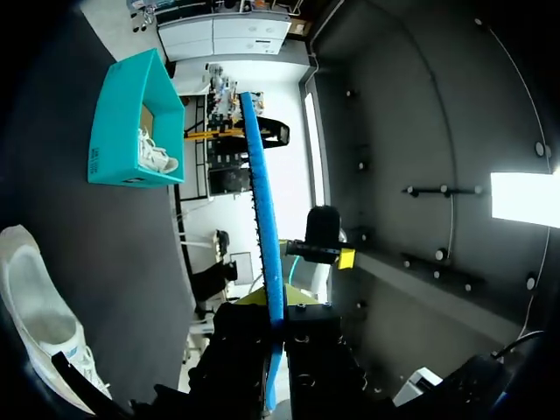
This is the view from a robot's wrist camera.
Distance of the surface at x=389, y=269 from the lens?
Its depth is about 218.6 cm.
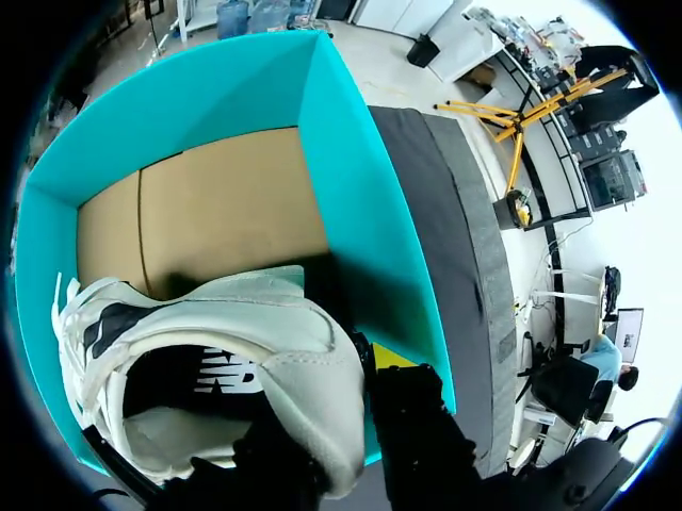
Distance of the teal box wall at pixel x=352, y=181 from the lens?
Its depth is about 14.2 cm.
